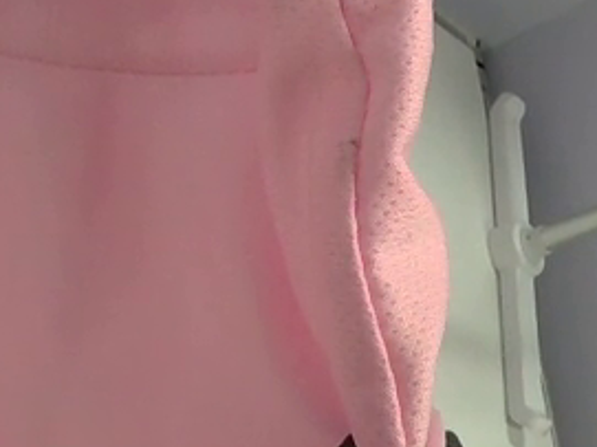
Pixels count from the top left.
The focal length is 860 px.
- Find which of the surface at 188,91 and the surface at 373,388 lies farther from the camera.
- the surface at 188,91
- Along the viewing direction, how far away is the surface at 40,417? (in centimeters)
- about 20.1 centimetres
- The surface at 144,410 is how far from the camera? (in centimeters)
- about 18.2 centimetres
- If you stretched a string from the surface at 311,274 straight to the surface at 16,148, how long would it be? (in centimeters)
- about 12.1 centimetres
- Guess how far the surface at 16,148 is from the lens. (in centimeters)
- about 21.1 centimetres
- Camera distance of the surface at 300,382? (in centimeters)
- about 15.2 centimetres
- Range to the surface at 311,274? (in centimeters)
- about 11.0 centimetres
